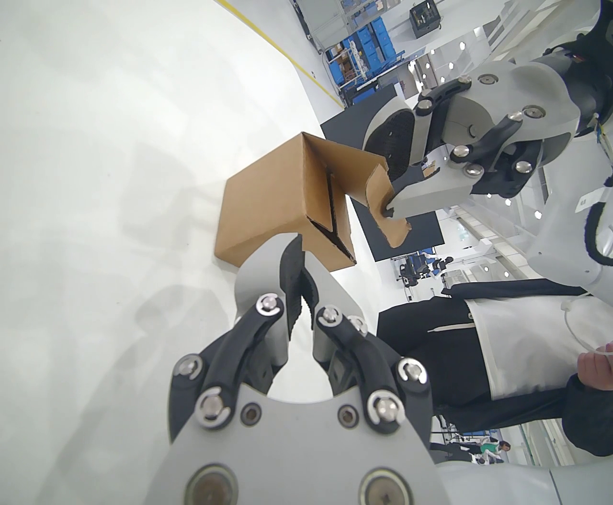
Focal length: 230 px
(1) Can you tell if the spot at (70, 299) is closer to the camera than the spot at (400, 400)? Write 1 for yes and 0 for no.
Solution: 0
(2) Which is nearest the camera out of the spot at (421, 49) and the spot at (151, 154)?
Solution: The spot at (151, 154)
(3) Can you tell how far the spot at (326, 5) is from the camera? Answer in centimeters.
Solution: Approx. 424.4 centimeters
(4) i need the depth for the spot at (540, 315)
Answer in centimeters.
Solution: Approx. 59.8 centimeters
